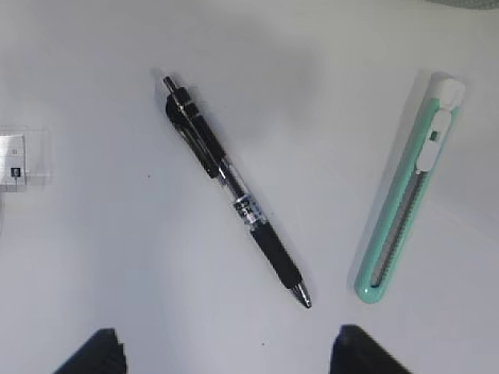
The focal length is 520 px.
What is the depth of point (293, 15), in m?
0.28
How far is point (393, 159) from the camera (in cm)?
29.0
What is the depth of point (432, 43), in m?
0.28
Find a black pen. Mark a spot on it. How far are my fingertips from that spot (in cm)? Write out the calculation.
Where the fingertips would meet: at (224, 342), depth ≈ 12.1 cm
Black pen: at (183, 114), depth ≈ 27.4 cm
Forward = object depth - fingertip depth = 27.4 - 12.1 = 15.3 cm
Right of the fingertips ≈ -2.3 cm
Down from the fingertips ≈ -8.8 cm
Distance = sqrt(forward^2 + right^2 + down^2) = sqrt(15.3^2 + (-2.3)^2 + (-8.8)^2) = 17.8 cm
